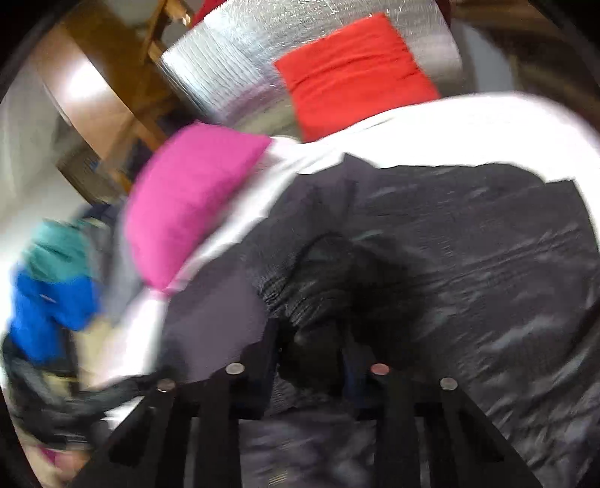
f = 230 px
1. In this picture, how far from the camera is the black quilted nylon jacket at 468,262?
about 127mm
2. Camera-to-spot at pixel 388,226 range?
about 185mm
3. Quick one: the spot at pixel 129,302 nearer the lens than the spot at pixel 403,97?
no
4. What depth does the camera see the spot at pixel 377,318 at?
about 145mm
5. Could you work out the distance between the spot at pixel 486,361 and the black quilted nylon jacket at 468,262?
about 67mm
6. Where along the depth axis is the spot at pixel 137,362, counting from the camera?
about 320mm
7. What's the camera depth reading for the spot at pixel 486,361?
about 89mm
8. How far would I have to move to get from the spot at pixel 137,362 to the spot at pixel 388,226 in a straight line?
about 462mm
